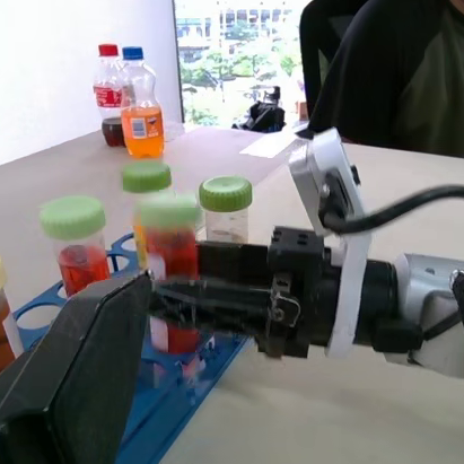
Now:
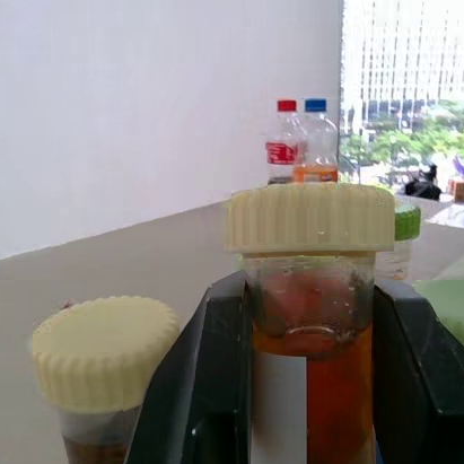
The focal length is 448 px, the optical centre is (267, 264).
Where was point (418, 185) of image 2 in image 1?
[262, 108]
